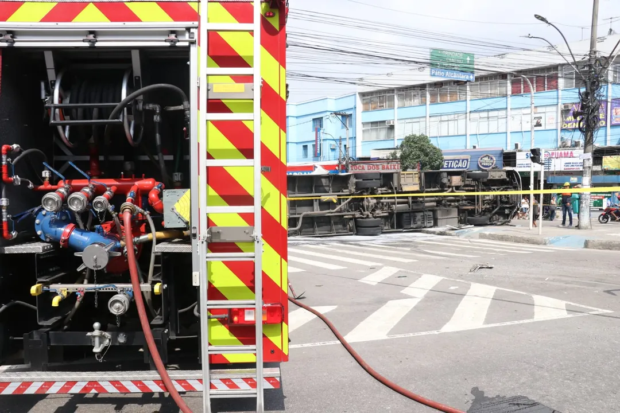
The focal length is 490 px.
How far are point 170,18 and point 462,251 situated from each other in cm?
1247

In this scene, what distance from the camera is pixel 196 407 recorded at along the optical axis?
4055 millimetres

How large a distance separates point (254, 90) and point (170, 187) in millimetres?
1598

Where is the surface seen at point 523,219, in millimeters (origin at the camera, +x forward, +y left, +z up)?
(28156, -12159, -736)

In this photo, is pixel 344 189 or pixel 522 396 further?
pixel 344 189

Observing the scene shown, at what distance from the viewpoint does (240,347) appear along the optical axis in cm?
328

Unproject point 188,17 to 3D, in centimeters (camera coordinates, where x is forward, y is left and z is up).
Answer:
(337, 83, 129)

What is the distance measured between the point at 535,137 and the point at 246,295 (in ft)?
149

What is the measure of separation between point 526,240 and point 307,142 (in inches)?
1734

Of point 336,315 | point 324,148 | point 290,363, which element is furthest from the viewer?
point 324,148

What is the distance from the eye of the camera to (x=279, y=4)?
133 inches

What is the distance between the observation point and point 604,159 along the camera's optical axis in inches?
1475

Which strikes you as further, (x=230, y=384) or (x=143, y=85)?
(x=143, y=85)

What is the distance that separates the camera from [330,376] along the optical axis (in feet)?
16.1

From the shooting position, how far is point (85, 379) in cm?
332

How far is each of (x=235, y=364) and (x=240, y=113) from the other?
1.88 metres

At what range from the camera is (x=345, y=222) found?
18.6 metres

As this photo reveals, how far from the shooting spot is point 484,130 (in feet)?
150

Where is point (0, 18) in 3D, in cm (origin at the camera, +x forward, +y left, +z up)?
(330, 207, 126)

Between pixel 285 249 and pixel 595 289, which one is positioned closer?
pixel 285 249

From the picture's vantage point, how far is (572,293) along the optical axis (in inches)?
335

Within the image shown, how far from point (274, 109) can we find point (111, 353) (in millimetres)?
2490

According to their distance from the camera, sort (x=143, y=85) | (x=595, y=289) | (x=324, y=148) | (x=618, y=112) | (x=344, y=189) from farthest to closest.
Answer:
(x=324, y=148)
(x=618, y=112)
(x=344, y=189)
(x=595, y=289)
(x=143, y=85)
